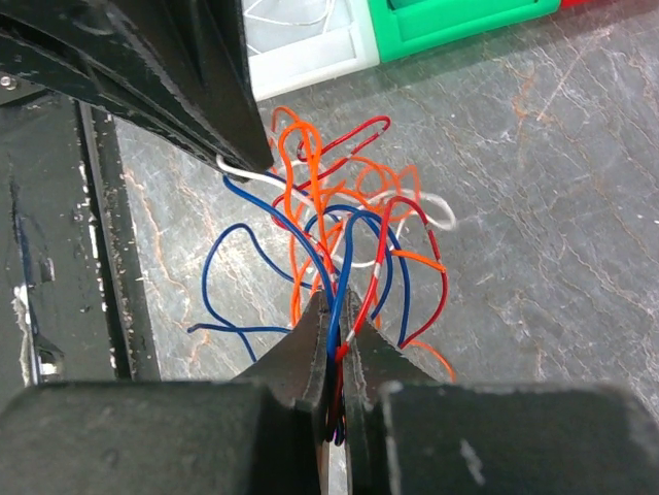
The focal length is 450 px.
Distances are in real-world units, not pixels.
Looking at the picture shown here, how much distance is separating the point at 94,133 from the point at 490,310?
0.338 meters

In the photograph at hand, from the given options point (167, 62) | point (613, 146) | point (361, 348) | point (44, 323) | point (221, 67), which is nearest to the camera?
point (361, 348)

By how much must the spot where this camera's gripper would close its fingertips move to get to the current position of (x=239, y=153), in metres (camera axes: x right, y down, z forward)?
(-0.033, -0.049, 0.001)

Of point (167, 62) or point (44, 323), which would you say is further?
point (44, 323)

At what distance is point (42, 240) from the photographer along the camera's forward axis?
0.354 metres

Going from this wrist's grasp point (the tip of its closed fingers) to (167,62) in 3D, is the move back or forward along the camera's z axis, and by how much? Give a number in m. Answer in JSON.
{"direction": "back", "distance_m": 0.034}

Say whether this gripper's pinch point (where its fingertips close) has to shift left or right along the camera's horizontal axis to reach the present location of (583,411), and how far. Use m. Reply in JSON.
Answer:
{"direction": "right", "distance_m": 0.016}

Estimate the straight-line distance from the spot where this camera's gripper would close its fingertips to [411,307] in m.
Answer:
0.159

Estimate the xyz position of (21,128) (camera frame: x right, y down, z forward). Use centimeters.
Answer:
(-25.6, -9.9, 37.4)

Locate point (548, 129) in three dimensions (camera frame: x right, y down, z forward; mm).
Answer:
(151, -81, 301)

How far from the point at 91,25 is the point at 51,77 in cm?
2.6

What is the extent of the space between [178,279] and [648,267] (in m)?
0.319

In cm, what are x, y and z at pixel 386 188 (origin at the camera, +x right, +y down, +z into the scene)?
(4.1, -4.2, 31.4)

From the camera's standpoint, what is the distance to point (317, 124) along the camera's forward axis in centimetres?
33.2

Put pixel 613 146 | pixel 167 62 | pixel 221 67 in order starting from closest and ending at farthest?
pixel 167 62
pixel 221 67
pixel 613 146

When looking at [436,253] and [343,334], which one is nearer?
[343,334]

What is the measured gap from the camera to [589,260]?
0.928 ft

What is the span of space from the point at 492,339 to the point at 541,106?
6.46 inches

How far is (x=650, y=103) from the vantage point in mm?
292

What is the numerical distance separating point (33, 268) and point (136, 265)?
0.281ft

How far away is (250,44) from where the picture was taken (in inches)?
13.68

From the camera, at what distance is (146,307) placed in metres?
0.334

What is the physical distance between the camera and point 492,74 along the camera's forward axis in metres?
0.314

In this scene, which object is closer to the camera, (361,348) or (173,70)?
(361,348)

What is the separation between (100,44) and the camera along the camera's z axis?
108mm

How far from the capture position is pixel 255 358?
12.27 inches

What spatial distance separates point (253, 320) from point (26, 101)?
272 millimetres
